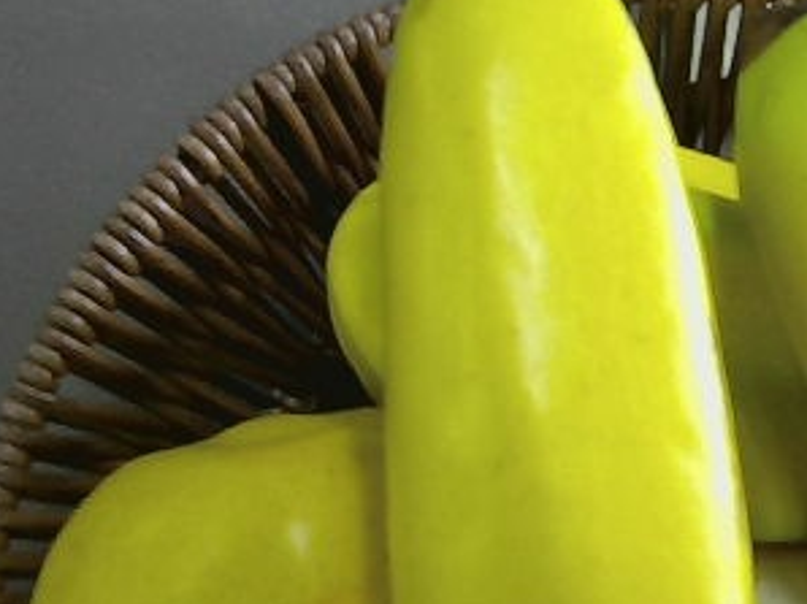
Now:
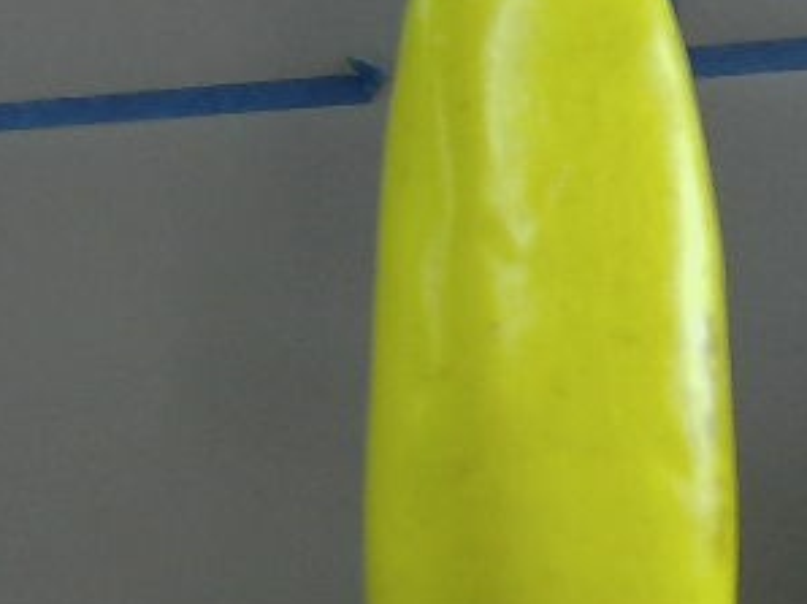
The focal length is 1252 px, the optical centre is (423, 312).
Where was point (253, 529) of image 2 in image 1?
out of view
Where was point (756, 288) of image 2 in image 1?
out of view
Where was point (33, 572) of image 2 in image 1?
out of view
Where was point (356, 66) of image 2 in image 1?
out of view
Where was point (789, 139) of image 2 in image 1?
out of view
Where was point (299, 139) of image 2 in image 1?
out of view
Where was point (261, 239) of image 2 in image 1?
out of view
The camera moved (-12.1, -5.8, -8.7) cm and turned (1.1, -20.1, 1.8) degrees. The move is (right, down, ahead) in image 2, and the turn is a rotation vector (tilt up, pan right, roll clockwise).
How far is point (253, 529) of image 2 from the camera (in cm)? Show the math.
Same point in image 1: out of view, so can't triangulate
Depth ≈ 38.2 cm
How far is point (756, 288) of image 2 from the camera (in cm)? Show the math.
Same point in image 1: out of view, so can't triangulate
Depth ≈ 35.9 cm
